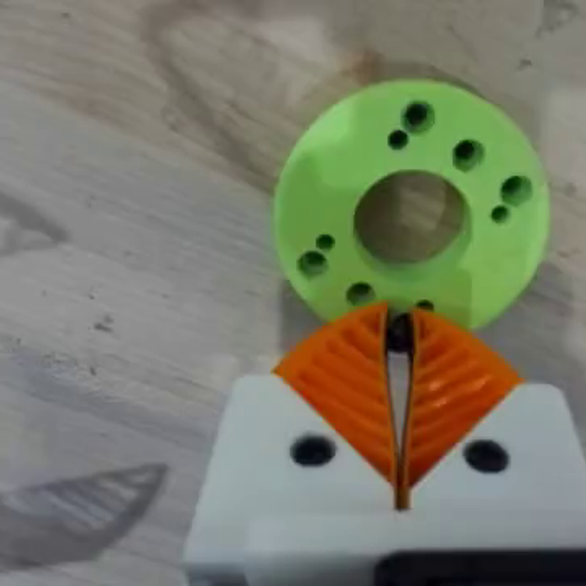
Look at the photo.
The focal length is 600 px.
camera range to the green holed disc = 0.19 m.
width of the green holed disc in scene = 0.09 m.
